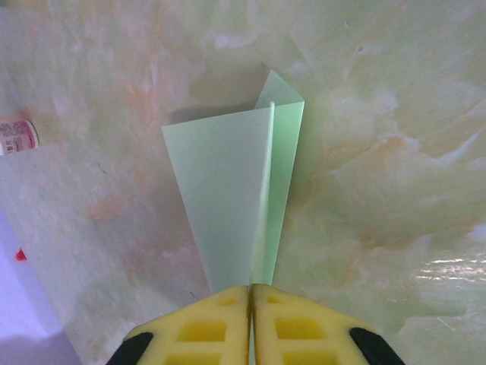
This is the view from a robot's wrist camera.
In the gripper's forward direction, the gap from the tips to the small white bottle seen at column 19, row 136 measures 8 inches.
In the gripper's forward direction, the gap from the tips to the paper seen at column 231, row 160 measures 2 inches.
To point straight at the paper seen at column 231, row 160, the robot's hand shifts in its camera picture up.
Measured sideways from the fingers, the position of the small white bottle seen at column 19, row 136 is 9 inches left.
